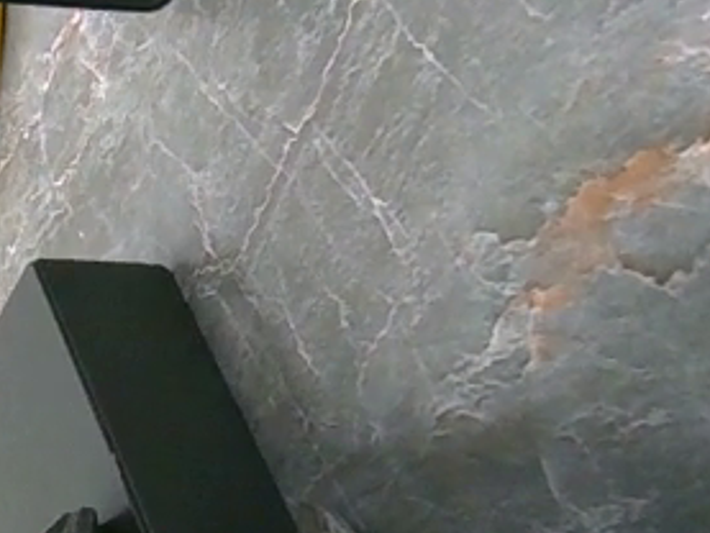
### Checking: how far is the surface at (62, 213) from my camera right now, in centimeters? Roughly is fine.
21 cm

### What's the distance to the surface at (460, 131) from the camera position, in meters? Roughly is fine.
0.13 m

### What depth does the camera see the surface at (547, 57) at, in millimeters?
118 mm

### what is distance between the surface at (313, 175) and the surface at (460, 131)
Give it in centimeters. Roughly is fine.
3 cm

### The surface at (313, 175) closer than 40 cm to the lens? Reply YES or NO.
YES

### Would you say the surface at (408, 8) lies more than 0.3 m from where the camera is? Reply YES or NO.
NO

